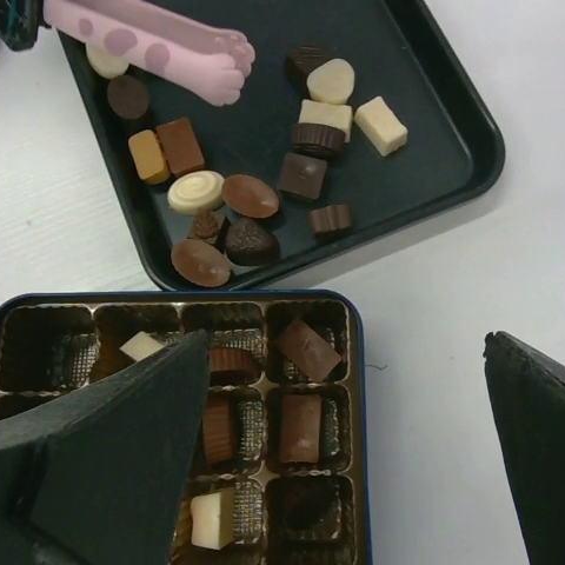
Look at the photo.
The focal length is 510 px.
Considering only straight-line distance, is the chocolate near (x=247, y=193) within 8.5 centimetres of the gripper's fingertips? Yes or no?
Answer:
No
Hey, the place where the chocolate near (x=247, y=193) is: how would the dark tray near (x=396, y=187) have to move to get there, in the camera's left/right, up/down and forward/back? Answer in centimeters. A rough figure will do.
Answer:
left by 9 / down by 1 / back by 3
